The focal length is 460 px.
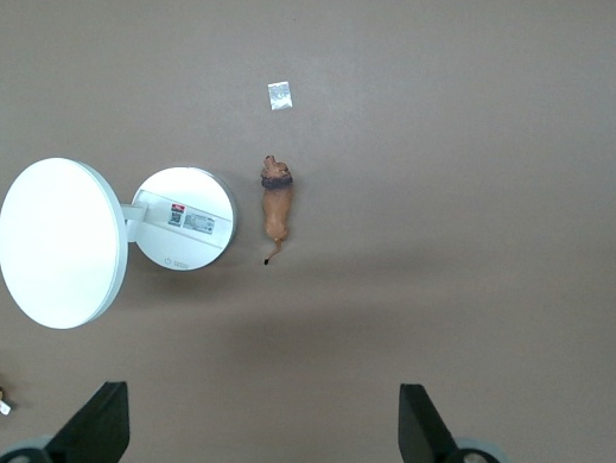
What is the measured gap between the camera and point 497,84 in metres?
0.531

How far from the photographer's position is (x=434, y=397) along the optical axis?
583mm

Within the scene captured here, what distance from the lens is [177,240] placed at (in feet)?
1.689

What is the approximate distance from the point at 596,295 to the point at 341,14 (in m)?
0.454

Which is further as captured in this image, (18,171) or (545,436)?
(545,436)

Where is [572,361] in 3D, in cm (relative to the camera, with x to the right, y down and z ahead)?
(32.8, 16.1, 58.0)

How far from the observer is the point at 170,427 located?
0.582 metres

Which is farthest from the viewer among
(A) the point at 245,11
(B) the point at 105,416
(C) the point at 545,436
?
(C) the point at 545,436

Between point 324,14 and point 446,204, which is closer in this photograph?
point 324,14

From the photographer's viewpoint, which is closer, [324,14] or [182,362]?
[324,14]

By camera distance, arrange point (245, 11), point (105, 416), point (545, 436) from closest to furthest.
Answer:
point (105, 416)
point (245, 11)
point (545, 436)

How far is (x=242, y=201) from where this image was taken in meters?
0.544

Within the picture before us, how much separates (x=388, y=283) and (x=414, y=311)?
48 millimetres

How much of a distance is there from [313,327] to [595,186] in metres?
0.375

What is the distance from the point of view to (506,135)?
0.540 m

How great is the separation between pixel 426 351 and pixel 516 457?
18.5cm

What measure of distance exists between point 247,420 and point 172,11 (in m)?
0.501

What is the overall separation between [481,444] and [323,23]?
0.543m

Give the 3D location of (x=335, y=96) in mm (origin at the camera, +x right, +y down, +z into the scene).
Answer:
(31, -156, 529)

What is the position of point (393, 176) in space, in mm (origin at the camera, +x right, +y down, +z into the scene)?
(100, -65, 543)

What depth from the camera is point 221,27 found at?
0.515m

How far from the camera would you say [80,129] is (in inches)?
20.77

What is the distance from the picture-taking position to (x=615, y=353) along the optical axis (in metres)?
0.580
